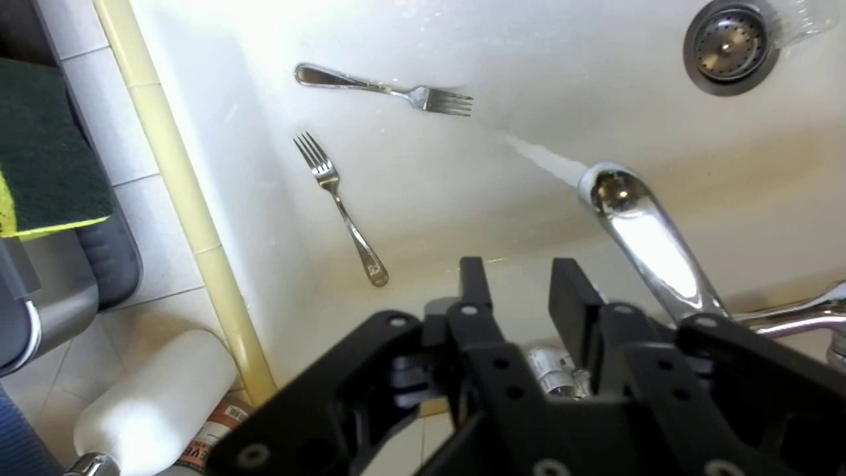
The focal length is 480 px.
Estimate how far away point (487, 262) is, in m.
0.631
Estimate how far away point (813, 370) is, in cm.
10.2
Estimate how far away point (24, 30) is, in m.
0.365
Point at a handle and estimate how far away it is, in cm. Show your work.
Pixel: (374, 268)
Endpoints: (334, 199), (383, 286)
Span in the image = √((383 − 334)² + (286 − 199)²) = 100 px
Real span ≈ 12.8 cm
Distance = focal length × real span / span in the image = 480 × 12.8 / 100 = 61.4 cm
